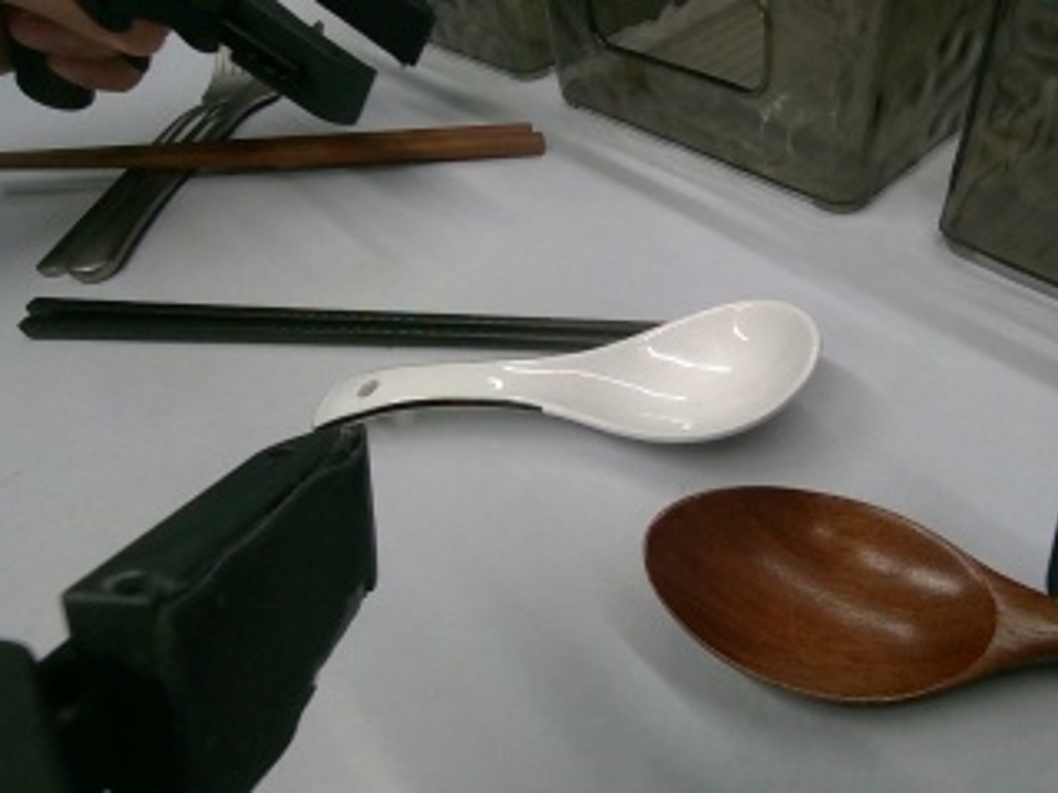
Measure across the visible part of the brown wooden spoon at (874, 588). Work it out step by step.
Physical size ≈ 3.7 cm
Opposite edges: (856, 702), (888, 510)
Size in the image = √((888 − 856)² + (702 − 510)²) = 195 px
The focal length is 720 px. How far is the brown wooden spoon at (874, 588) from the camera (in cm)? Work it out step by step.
Distance = focal length × physical size ÷ size in the image = 720 × 3.7 ÷ 195 = 13.7 cm
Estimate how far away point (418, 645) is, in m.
0.15
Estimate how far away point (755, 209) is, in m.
0.24
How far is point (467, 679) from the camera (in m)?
0.14
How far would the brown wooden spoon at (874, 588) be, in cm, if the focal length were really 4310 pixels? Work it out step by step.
Distance = focal length × physical size ÷ size in the image = 4310 × 3.7 ÷ 195 = 81.8 cm
